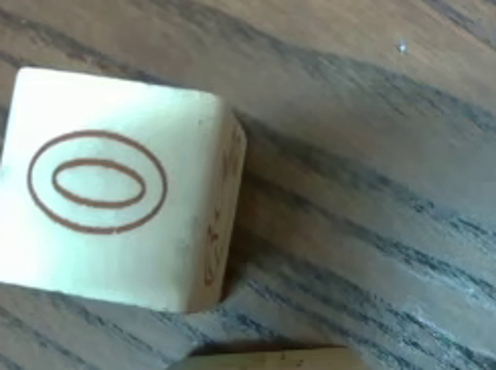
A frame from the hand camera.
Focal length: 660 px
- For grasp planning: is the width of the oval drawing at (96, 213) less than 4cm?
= yes
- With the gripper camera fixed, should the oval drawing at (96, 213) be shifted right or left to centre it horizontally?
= right
